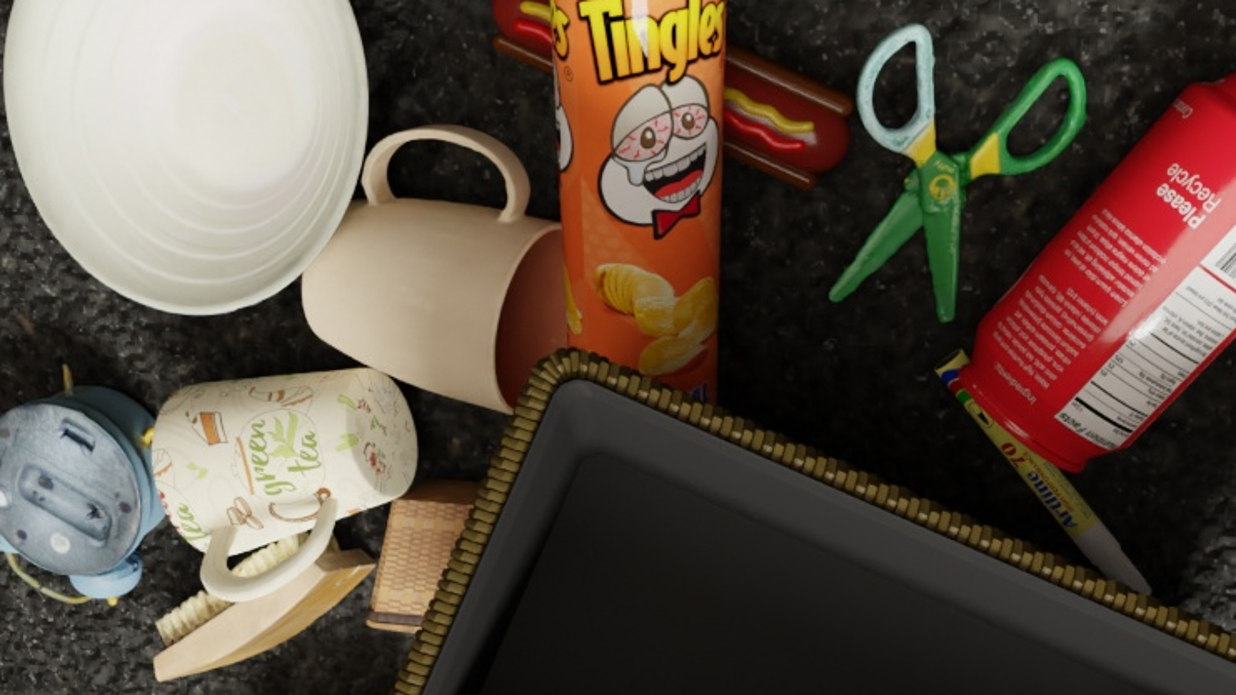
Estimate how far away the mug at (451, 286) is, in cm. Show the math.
Edges: (341, 221), (568, 341)
True size parallel to the image plane ≈ 10.8 cm
Size in the image = √((568 - 341)² + (341 - 221)²) = 257 px
Focal length ≈ 1530 px
Distance = focal length · true size / size in the image = 1530 · 10.8 / 257 = 64.3 cm
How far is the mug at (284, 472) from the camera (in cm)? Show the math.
Edges: (151, 472), (416, 472)
True size parallel to the image plane ≈ 11.8 cm
Size in the image = 416 - 151 = 265 px
Distance = focal length · true size / size in the image = 1530 · 11.8 / 265 = 68.1 cm
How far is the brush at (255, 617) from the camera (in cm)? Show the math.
Edges: (158, 680), (370, 556)
True size parallel to the image plane ≈ 12.1 cm
Size in the image = √((370 - 158)² + (680 - 556)²) = 246 px
Distance = focal length · true size / size in the image = 1530 · 12.1 / 246 = 75.3 cm
